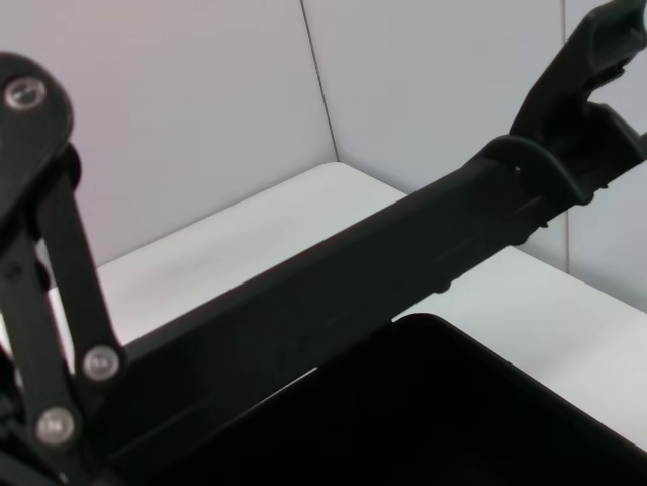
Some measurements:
measured distance point column 65, row 424 to point column 597, row 144 (mm): 157
measured distance point column 259, row 131 to point column 33, row 307 (mm): 648
measured distance point column 311, row 64 to point column 418, row 145 (mm): 173
